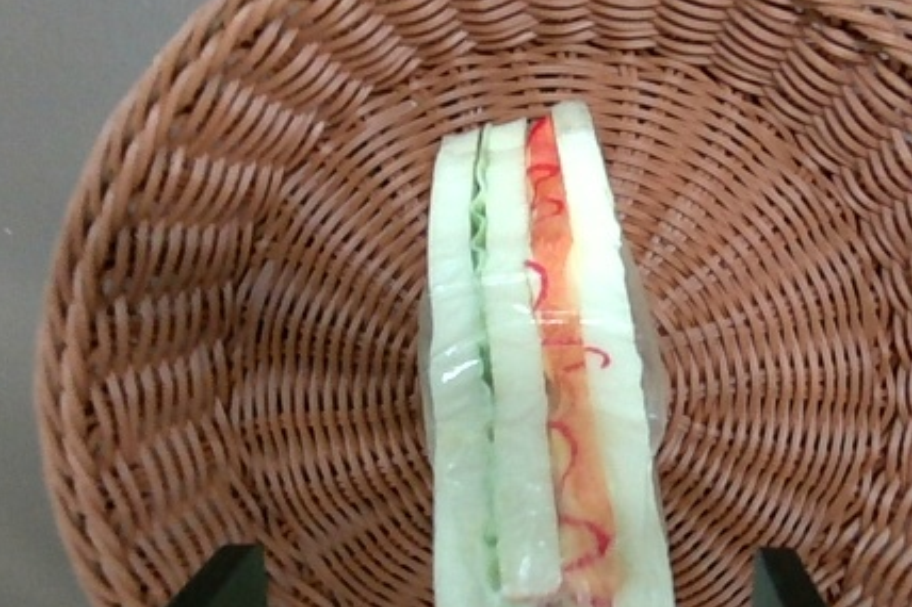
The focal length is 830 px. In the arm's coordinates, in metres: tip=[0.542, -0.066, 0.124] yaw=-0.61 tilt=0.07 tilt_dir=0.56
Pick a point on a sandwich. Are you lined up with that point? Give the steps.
Sandwich: at (540, 414)
Spot straight below the gripper: (515, 558)
Gap right in the picture ≈ 0.006 m
Gap up in the picture ≈ 0.027 m
Picture right, in the arm's axes = (cos(yaw), sin(yaw)) = (cos(-0.61), sin(-0.61)) = (0.820, -0.573)
Picture up, in the arm's axes = (-sin(yaw), cos(yaw)) = (0.573, 0.820)
Move = gap right × picture right + gap up × picture up = 0.006 × (0.820, -0.573) + 0.027 × (0.573, 0.820) = (0.020, 0.019) m
Goal = tip + move = (0.542, -0.066) + (0.020, 0.019) = (0.562, -0.047) m
Distance to move = √(0.020² + 0.019²) = 0.028 m
Lined up (within 0.02 m)? 0.028 ≥ 0.02, so no
